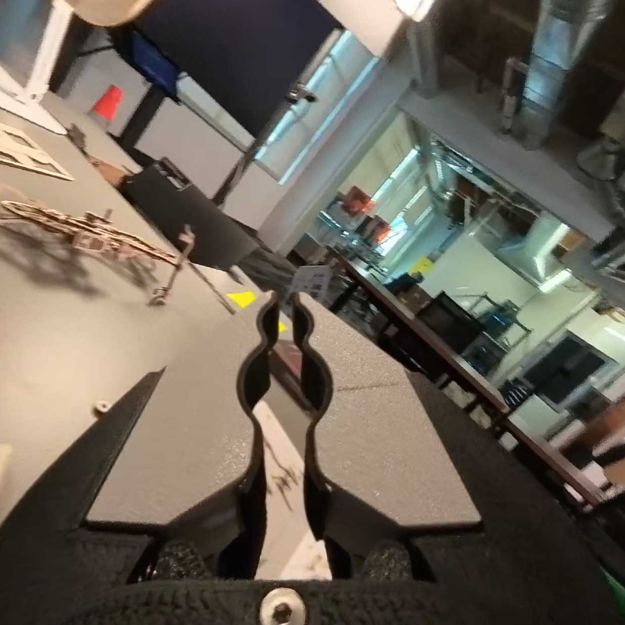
In this picture, how far from the camera is point <409, 401>?
Answer:
Around 0.3 ft.
does point <62, 68> exceed 2 ft in distance from the camera
Answer yes or no.
Answer:
Yes.
Estimate depth: point <189, 147>.
Answer:
Around 12.9 ft.
Can you tell if point <27, 209> is more than 0.42 ft away from the camera? Answer yes or no.
Answer:
Yes.
Let me check the distance from point <27, 209> to point <462, 56>.
Answer:
Around 18.8 ft.
What depth does the camera see point <129, 51> at?
Answer:
Around 4.9 ft.
With point <311, 53> as zero, what's the depth of point <462, 56>?
Answer:
Around 8.8 ft.
